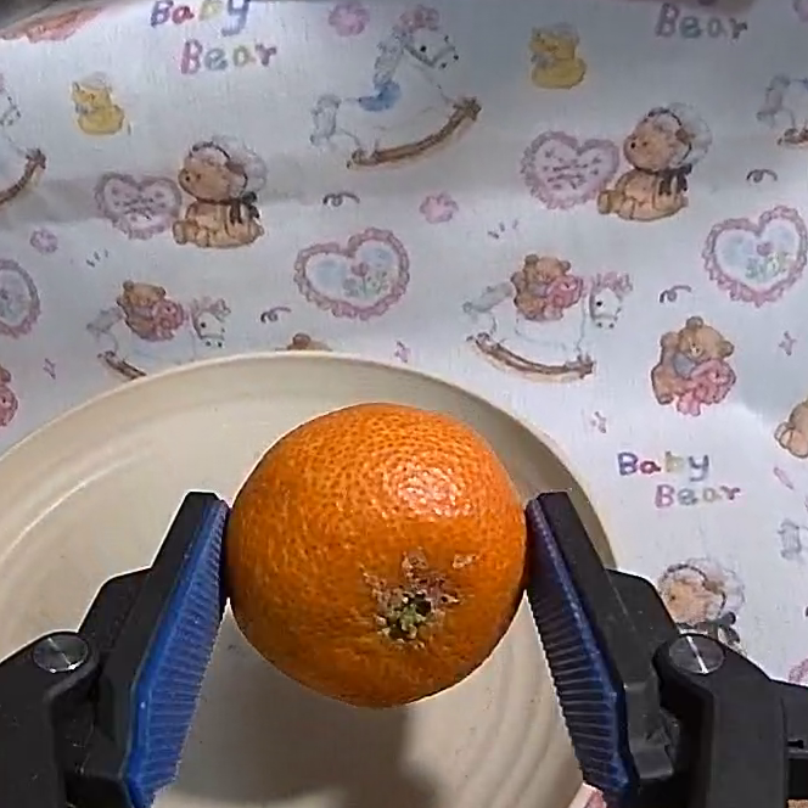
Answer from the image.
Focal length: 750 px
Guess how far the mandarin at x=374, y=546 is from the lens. approximately 10 centimetres
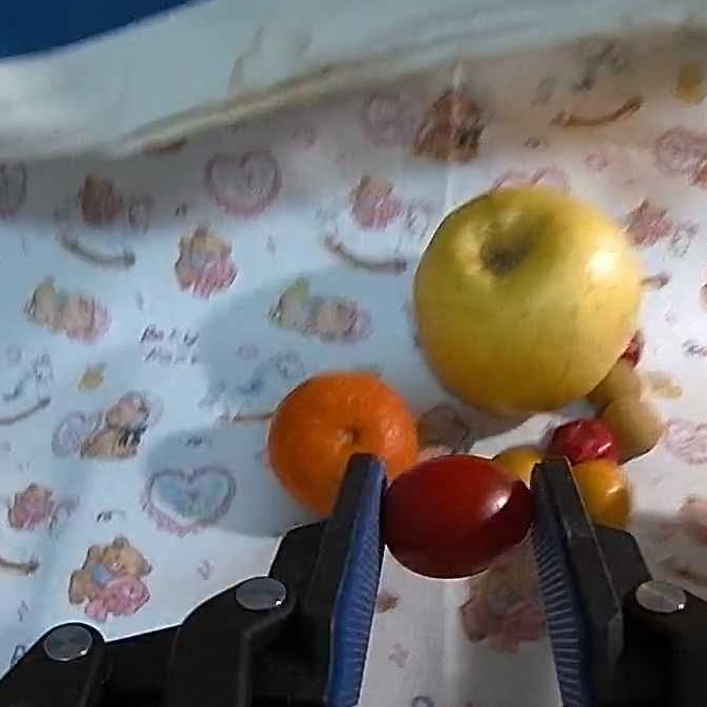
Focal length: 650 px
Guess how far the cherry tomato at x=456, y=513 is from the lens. approximately 10 centimetres
